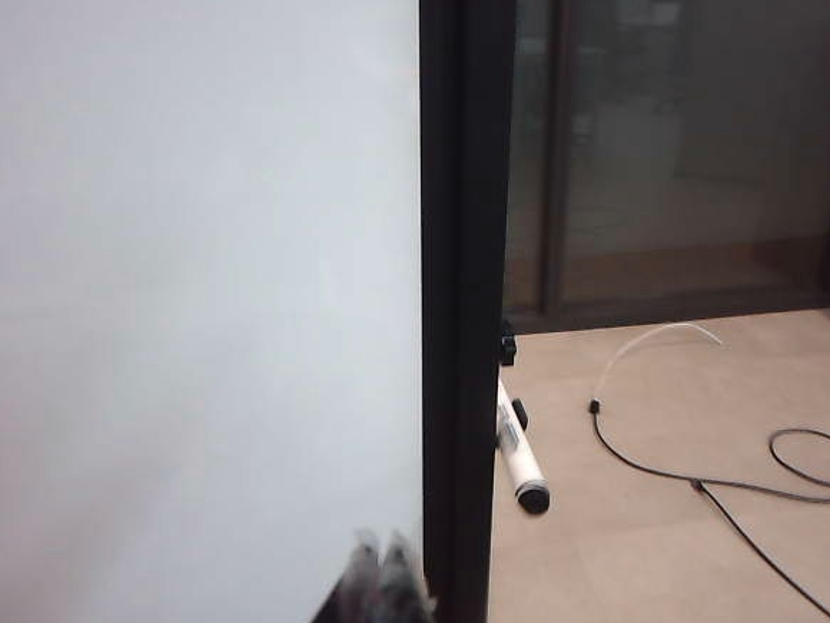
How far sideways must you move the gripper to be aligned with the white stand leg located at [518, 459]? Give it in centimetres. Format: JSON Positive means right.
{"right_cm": 4.3}
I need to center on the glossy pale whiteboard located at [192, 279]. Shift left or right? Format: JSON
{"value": "left"}
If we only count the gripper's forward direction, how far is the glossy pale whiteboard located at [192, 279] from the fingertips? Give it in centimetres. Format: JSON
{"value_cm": 19.3}
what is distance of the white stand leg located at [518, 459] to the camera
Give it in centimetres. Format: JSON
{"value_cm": 32.2}
